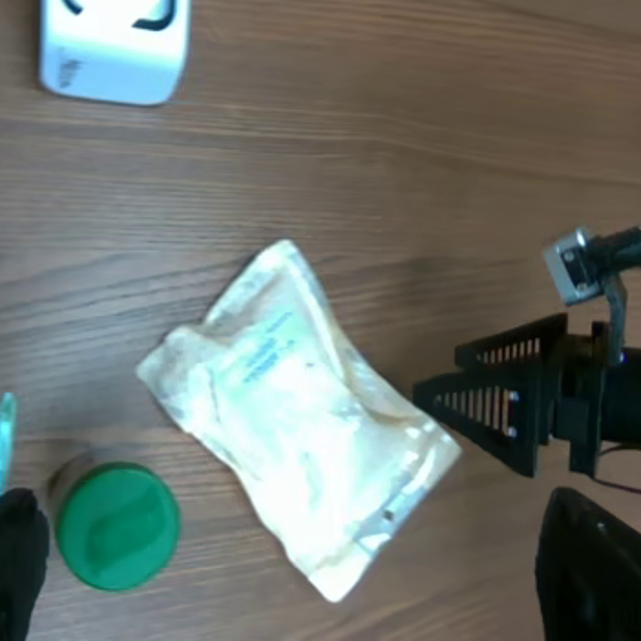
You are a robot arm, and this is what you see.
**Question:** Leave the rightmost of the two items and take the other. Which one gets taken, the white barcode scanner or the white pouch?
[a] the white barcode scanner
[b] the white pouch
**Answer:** a

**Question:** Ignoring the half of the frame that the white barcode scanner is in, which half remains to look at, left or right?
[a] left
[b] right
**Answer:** b

